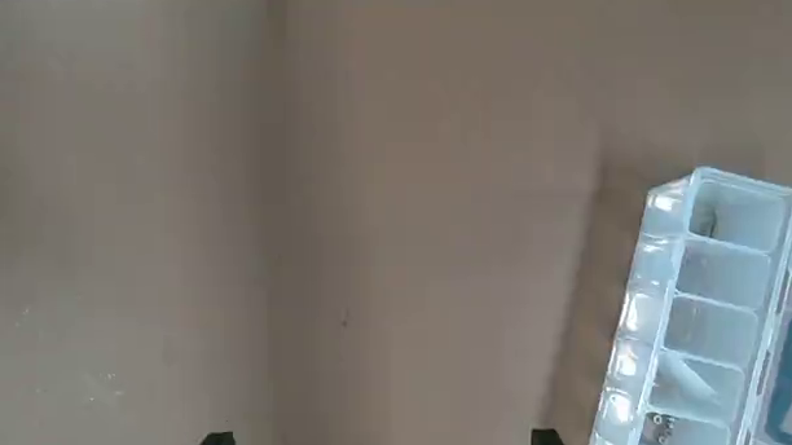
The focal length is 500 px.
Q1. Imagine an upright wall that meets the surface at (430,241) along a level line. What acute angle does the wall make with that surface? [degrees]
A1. 90 deg

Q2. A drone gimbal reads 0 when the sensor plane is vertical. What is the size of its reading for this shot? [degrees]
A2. 87 deg

